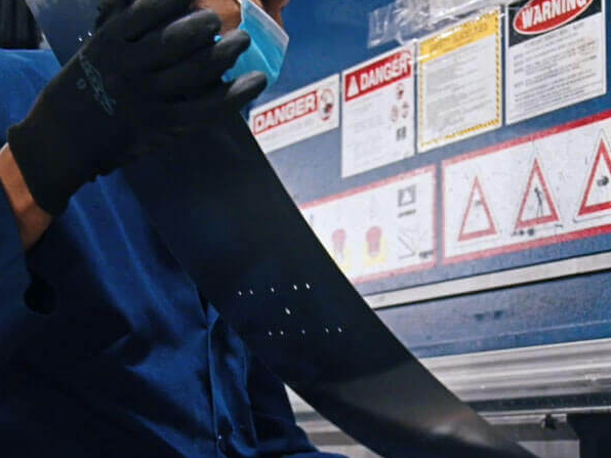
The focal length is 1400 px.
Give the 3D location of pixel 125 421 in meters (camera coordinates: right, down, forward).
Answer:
(-0.15, 0.16, 1.18)

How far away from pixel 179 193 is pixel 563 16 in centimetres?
80

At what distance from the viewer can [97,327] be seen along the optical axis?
1170 mm

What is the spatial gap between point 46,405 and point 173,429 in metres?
0.11

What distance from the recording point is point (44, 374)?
3.86ft

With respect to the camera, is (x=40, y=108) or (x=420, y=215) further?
(x=420, y=215)

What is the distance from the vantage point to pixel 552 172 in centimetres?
170

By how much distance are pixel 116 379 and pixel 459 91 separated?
0.86 m

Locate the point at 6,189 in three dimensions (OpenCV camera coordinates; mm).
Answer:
(-208, -28, 997)

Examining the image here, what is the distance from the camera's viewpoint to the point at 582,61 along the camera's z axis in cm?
166

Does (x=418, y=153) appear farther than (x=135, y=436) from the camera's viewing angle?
Yes

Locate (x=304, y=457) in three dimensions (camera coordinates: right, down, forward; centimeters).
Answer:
(0, 25, 156)

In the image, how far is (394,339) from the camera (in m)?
1.10

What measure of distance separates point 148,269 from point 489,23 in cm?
74

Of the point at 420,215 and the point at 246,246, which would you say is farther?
the point at 420,215

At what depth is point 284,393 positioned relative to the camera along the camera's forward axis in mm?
1575

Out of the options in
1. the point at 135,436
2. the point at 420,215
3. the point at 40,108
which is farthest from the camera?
the point at 420,215

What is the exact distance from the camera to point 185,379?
48.2 inches

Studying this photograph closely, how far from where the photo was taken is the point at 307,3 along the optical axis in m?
2.31

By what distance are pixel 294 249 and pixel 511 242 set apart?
0.76 m

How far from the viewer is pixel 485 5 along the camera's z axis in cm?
182

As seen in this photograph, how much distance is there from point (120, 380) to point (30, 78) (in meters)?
0.29

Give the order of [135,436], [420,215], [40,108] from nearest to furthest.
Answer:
[40,108] < [135,436] < [420,215]
